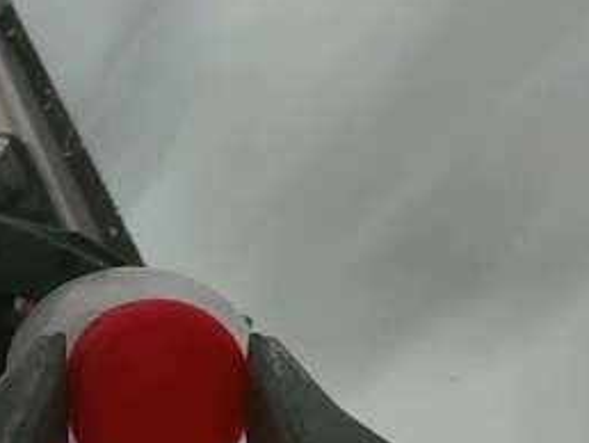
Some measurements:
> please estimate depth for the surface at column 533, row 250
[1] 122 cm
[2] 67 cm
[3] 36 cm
[3] 36 cm
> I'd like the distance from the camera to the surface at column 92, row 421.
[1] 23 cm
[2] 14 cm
[2] 14 cm
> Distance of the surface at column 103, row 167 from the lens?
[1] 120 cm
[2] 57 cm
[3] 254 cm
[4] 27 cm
[2] 57 cm
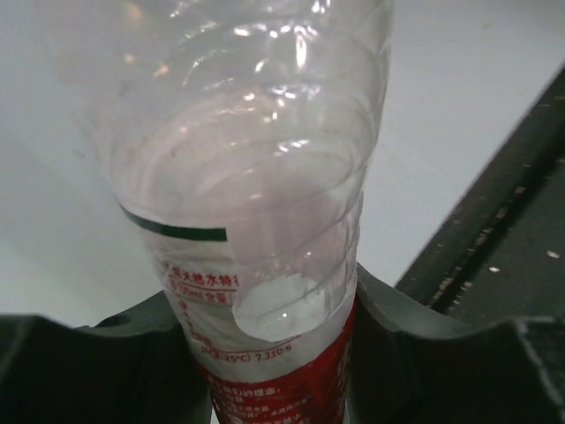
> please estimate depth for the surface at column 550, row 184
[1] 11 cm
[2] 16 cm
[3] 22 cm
[3] 22 cm
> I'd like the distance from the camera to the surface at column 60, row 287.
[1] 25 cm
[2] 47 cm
[1] 25 cm
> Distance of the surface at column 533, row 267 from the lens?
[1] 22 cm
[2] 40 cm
[1] 22 cm
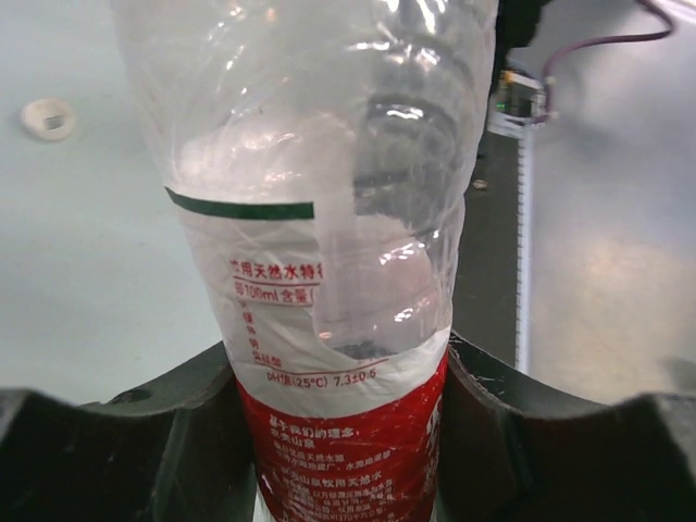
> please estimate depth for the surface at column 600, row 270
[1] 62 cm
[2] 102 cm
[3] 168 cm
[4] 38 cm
[4] 38 cm
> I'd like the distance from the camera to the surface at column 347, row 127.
6 cm
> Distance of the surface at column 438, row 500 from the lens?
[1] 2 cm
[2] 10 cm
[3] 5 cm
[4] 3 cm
[2] 10 cm
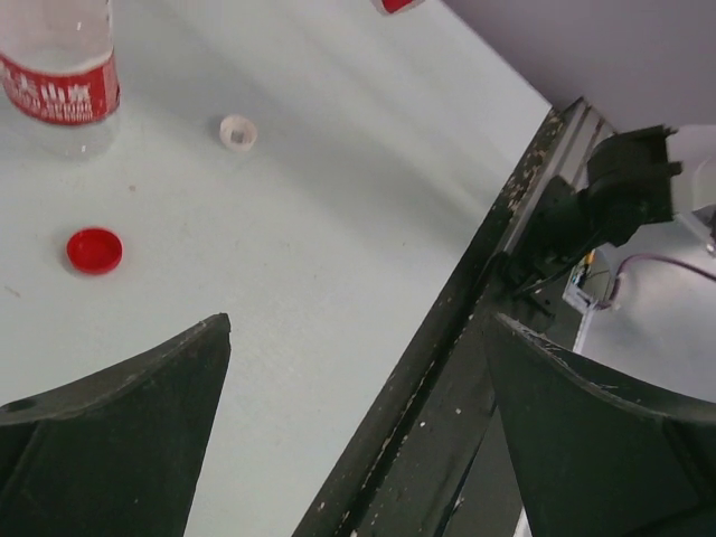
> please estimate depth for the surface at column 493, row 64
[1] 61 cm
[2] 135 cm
[1] 61 cm
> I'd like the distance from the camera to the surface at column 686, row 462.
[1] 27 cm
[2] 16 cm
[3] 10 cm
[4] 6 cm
[4] 6 cm
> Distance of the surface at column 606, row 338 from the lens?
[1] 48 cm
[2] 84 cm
[1] 48 cm
